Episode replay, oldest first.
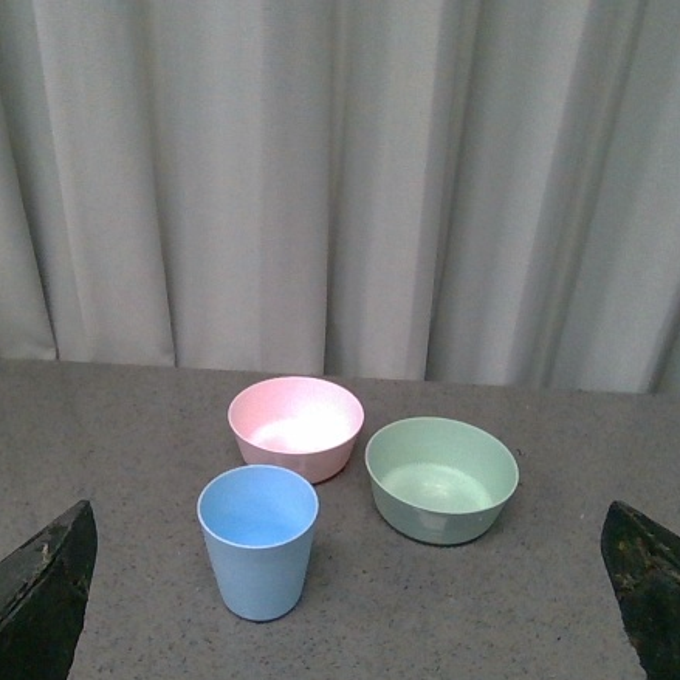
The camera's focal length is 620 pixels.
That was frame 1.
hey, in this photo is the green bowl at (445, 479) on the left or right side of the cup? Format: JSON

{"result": "right"}

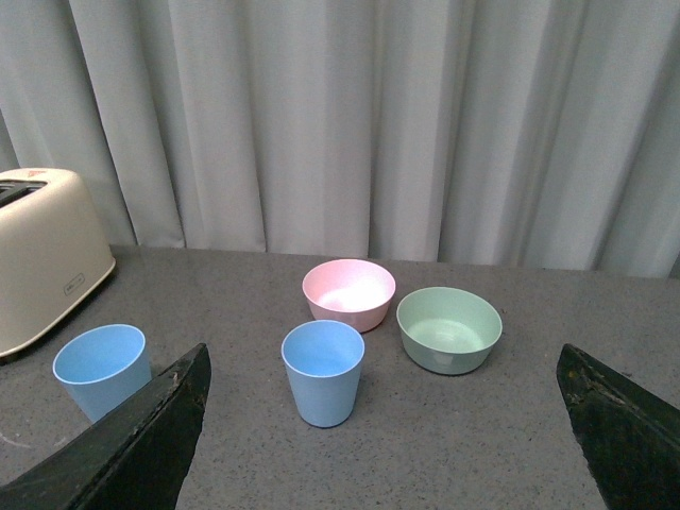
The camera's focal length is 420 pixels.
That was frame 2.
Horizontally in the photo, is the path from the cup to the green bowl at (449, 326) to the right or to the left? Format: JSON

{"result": "right"}

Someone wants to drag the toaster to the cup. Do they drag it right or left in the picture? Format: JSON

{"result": "right"}

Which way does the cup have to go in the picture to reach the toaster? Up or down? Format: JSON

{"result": "up"}

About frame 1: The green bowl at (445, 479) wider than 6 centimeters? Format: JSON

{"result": true}

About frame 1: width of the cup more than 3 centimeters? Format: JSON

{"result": true}

